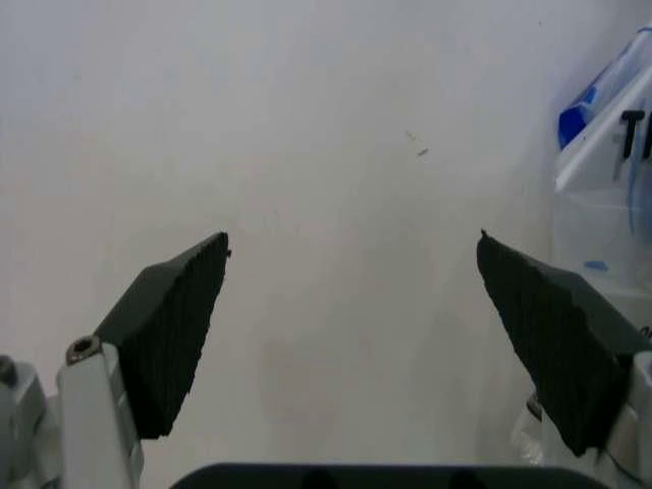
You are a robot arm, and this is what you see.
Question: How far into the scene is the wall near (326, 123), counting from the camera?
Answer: The distance from the camera to the wall near (326, 123) is 34.5 cm.

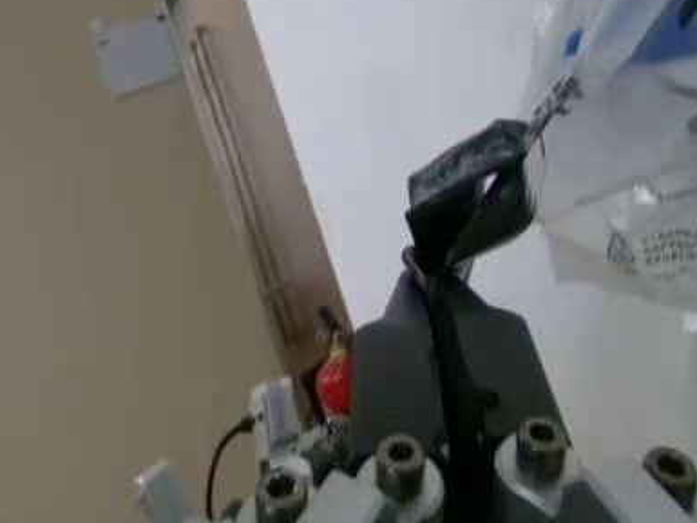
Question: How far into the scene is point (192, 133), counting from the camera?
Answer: The distance from the camera to point (192, 133) is 218.9 cm.

